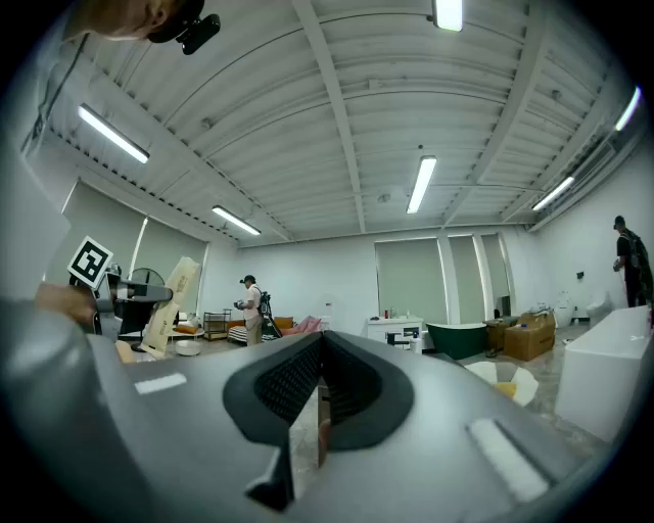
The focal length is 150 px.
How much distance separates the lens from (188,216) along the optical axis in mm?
2824

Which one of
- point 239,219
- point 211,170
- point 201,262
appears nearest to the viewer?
point 211,170

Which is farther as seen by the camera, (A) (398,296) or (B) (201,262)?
(B) (201,262)

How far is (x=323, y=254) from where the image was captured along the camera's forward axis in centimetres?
365.3

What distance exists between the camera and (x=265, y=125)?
4.060ft

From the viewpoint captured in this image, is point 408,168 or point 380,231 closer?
point 408,168

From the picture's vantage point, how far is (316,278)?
139.07 inches

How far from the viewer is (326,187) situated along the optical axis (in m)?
2.23

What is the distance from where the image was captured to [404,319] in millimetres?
2590

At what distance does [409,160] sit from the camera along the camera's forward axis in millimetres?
1632

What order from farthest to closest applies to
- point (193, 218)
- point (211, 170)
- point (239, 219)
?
1. point (193, 218)
2. point (239, 219)
3. point (211, 170)

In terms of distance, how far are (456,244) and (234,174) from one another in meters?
4.50

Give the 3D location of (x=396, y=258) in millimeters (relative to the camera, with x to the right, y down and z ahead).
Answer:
(1618, 29, 3215)

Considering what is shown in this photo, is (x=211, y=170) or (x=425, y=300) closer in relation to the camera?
(x=211, y=170)

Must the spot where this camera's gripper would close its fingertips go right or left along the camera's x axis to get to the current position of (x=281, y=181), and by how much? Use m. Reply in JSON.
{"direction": "left", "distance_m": 0.604}

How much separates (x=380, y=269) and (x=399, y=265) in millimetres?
417

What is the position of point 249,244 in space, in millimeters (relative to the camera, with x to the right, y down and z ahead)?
(-2116, -373, 4191)

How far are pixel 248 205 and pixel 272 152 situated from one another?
1183mm

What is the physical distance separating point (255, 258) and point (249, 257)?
24.6cm

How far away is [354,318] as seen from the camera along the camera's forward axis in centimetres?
303.9

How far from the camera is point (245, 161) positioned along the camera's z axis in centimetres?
167.8

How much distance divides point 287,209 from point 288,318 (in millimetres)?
2311

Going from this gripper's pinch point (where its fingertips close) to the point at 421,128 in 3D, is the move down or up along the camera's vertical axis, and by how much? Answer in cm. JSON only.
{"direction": "up", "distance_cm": 141.7}

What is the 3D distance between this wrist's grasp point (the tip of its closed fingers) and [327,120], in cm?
179.5

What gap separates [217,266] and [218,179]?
266.6 centimetres

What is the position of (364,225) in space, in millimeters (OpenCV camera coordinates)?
(816, -650, 3003)

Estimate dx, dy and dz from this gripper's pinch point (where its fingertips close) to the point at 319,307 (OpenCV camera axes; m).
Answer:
(-0.086, 1.057, 3.200)
